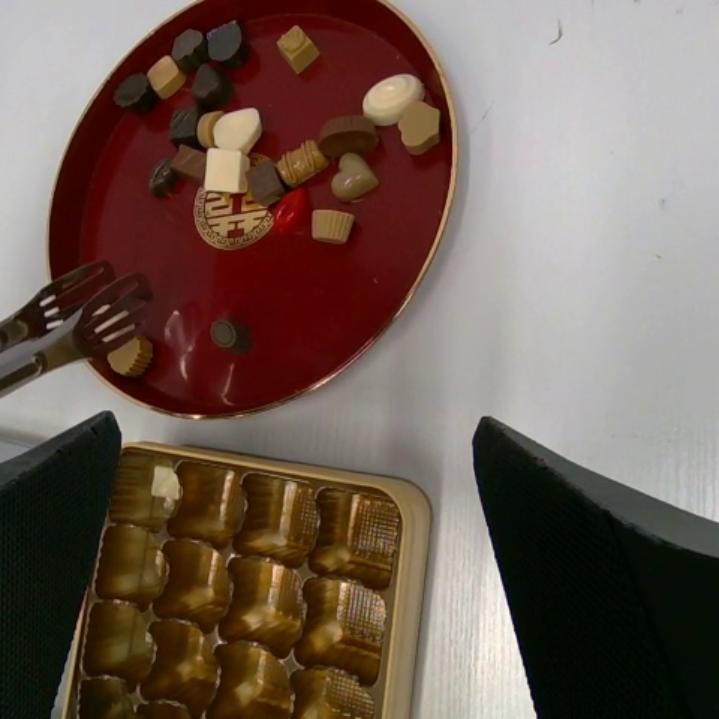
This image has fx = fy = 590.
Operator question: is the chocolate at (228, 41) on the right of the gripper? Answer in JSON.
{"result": false}
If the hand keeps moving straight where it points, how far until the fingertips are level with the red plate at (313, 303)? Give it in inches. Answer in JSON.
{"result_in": 7.0}
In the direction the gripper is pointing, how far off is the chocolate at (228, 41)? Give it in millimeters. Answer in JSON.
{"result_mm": 354}
